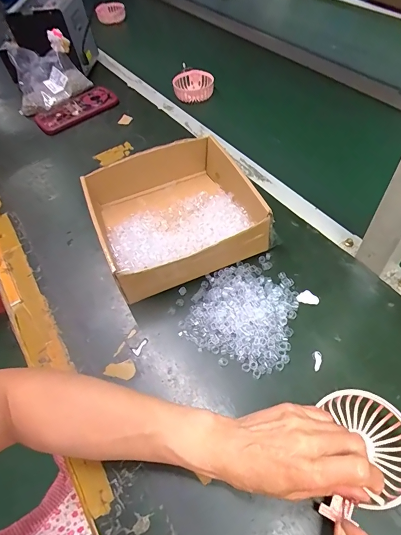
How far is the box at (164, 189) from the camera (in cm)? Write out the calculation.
Endpoints: (106, 260), (264, 198)
Physical size: about 23.9 cm
Apparent size = sqrt((264 - 106)^2 + (260 - 198)^2) = 170 px
Focal length: about 340 px
Depth = focal length * physical size / apparent size = 340 * 23.9 / 170 = 47.8 cm
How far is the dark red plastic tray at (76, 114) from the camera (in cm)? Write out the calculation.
Endpoints: (39, 127), (113, 92)
Physical size: about 17.3 cm
Apparent size = sqrt((113 - 39)^2 + (127 - 92)^2) = 82 px
Depth = focal length * physical size / apparent size = 340 * 17.3 / 82 = 71.7 cm
